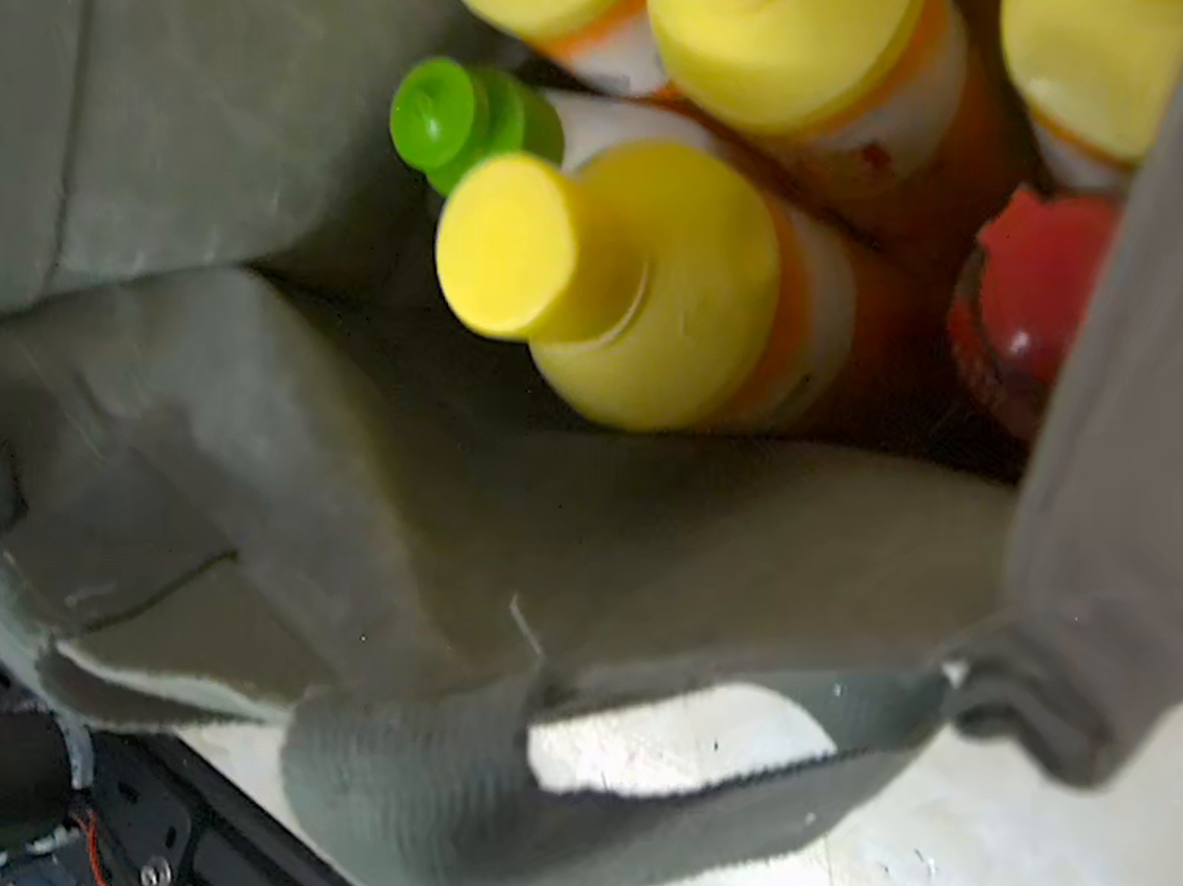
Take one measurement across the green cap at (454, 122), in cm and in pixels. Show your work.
Actual size ≈ 3.3 cm
Endpoints: (391, 140), (542, 98)
Size in the image = √((542 - 391)² + (140 - 98)²) = 157 px
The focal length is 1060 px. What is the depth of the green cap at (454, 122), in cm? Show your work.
Distance from the camera = focal length · actual size / size in the image = 1060 · 3.3 / 157 = 22.3 cm
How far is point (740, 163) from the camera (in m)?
0.220
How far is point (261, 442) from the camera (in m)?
0.205
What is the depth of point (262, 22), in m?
0.223
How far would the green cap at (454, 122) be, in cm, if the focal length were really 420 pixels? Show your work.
Distance from the camera = focal length · actual size / size in the image = 420 · 3.3 / 157 = 8.8 cm
